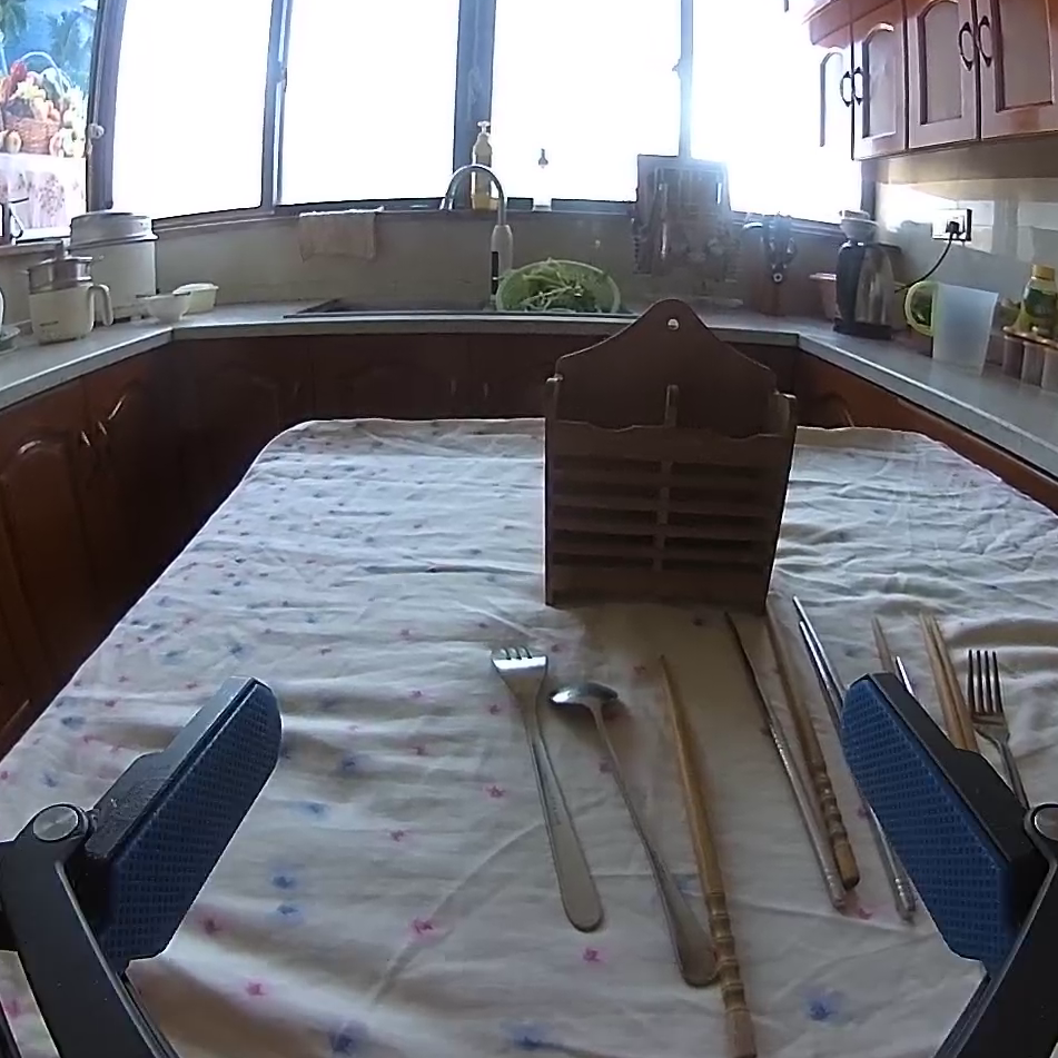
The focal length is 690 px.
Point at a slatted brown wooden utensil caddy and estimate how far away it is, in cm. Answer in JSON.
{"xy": [671, 437], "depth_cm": 38.4}
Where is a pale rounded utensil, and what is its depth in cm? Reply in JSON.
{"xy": [689, 939], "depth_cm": 19.8}
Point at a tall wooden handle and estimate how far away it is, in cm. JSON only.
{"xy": [800, 718], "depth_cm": 31.4}
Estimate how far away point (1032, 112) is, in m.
0.855
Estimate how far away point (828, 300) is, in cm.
170.8
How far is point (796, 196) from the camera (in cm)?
199.5
